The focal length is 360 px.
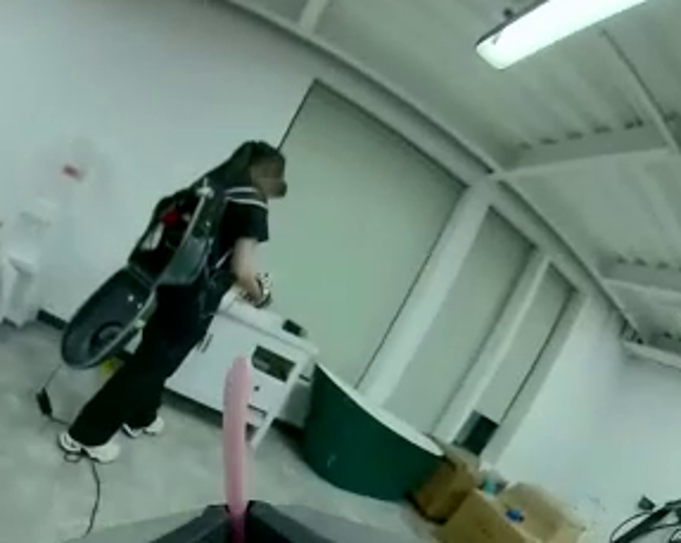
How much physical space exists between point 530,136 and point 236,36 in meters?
2.304

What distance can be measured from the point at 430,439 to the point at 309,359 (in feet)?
5.075

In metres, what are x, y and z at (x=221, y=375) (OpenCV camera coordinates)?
(-0.706, 0.638, 2.044)

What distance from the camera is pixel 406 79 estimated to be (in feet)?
8.835

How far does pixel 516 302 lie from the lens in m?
3.581

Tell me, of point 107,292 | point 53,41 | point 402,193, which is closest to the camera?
point 107,292

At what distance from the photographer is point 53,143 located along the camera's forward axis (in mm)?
1969

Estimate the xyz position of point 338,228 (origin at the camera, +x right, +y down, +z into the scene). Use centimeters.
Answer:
(-1.4, -34.2, 295.3)

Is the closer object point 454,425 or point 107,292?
point 107,292

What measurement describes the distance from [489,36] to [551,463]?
175.51 inches

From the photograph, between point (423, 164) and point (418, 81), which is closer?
point (418, 81)

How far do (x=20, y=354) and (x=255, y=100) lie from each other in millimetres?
2359

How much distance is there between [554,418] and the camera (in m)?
3.850

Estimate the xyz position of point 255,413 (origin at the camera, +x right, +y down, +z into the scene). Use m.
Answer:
(-0.522, 0.923, 2.161)

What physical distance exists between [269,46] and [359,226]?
5.120ft

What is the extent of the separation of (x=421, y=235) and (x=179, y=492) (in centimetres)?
271.5

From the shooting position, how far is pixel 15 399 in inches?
44.06

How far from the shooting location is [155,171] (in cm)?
228.6

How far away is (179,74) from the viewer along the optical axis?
230.2cm

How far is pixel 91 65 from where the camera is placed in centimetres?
203.5

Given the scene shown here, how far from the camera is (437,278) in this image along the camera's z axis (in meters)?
3.154

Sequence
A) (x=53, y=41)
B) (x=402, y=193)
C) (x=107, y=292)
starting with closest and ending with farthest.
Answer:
(x=107, y=292), (x=53, y=41), (x=402, y=193)
